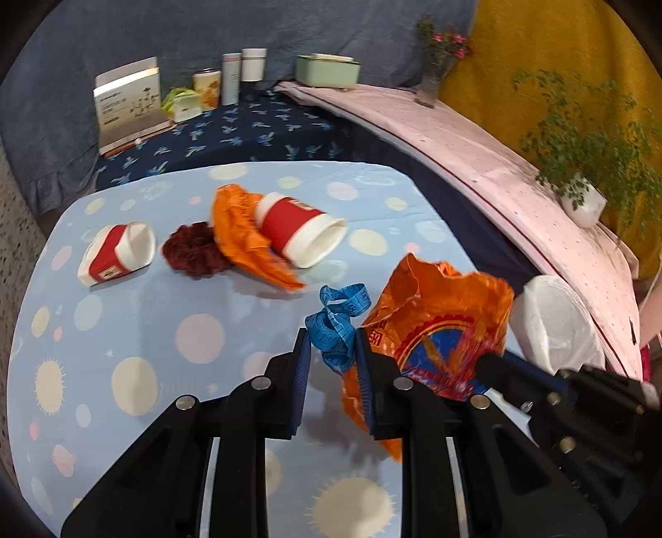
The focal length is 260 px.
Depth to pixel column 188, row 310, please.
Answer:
Its depth is about 21.0 centimeters.
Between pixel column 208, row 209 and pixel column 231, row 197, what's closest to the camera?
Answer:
Closer: pixel column 231, row 197
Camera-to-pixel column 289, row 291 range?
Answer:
24.4 centimeters.
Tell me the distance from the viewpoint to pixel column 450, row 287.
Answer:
Roughly 12.2 centimeters from the viewpoint.
